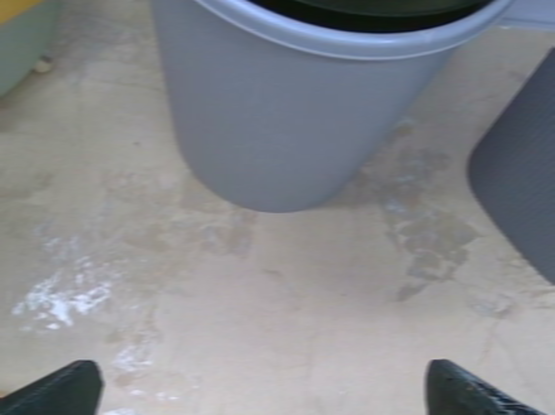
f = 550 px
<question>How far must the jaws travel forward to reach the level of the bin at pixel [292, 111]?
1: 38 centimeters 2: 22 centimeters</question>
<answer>2</answer>
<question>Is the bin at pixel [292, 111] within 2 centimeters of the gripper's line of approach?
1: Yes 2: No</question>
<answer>2</answer>
